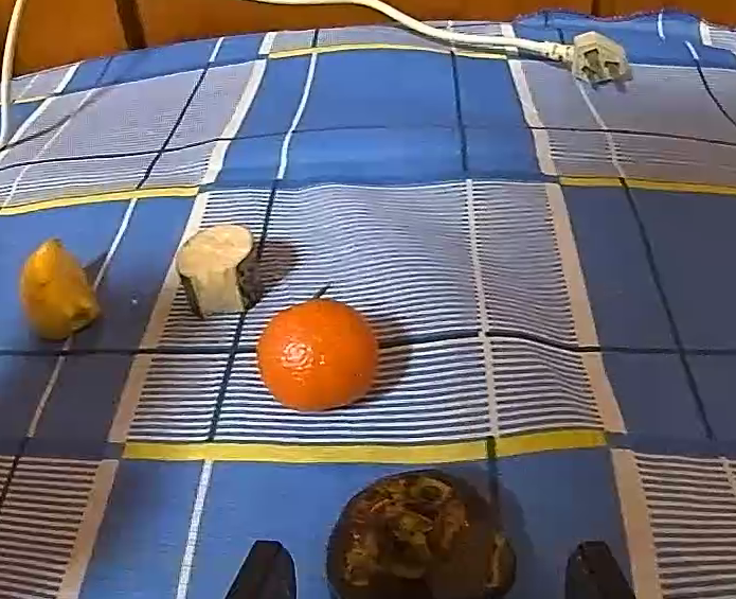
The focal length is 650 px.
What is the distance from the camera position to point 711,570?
0.153m

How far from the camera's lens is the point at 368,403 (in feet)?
0.712

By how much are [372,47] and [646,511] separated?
35.0cm

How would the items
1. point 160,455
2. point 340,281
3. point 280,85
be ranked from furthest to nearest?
point 280,85, point 340,281, point 160,455

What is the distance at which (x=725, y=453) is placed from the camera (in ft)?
0.611

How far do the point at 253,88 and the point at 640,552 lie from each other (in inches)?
13.77

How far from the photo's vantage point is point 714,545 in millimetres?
159

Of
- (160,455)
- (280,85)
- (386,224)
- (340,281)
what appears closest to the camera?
(160,455)

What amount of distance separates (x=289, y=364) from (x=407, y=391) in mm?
44

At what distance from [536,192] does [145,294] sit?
0.182 m

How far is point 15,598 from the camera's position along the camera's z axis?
167 millimetres

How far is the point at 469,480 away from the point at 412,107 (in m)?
0.239

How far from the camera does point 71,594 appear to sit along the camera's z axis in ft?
0.557

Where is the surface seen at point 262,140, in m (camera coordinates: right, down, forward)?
(-0.059, -0.088, 0.349)

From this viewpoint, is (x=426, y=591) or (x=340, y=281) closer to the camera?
(x=426, y=591)

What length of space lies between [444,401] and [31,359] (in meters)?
0.171

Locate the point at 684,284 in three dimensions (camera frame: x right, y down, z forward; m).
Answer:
(0.130, -0.009, 0.247)

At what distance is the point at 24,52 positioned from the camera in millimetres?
499

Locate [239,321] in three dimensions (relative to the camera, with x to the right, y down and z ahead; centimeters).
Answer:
(-5.1, 0.8, 25.4)

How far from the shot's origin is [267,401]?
222mm

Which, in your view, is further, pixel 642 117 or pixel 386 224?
pixel 642 117

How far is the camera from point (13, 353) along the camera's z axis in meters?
0.251
